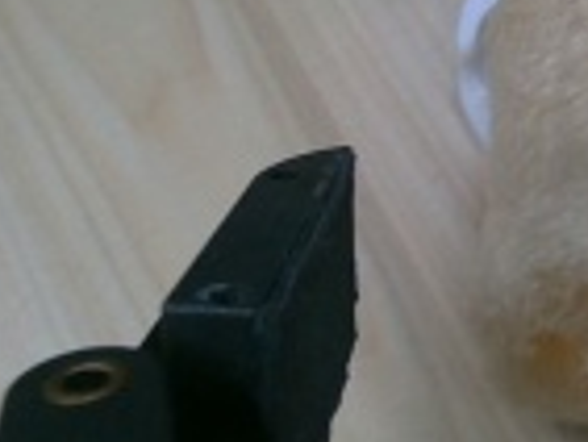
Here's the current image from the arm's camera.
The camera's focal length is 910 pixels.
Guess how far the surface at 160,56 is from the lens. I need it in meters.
0.221m.

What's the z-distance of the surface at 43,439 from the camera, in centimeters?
6.6cm.

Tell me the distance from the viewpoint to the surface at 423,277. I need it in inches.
7.4in.

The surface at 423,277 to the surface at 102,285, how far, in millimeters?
65mm.

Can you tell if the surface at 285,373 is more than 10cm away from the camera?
No.

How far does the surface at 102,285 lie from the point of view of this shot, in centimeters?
19.8cm.

